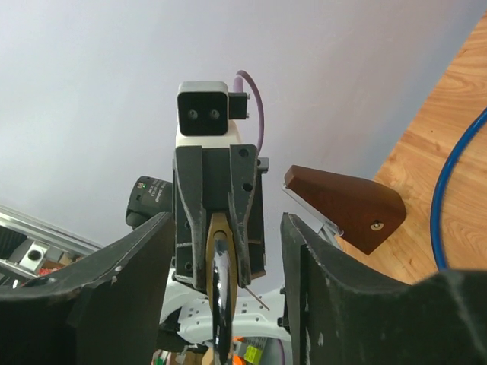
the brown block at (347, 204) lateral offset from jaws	0.190 metres to the right.
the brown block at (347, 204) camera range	0.543 metres.
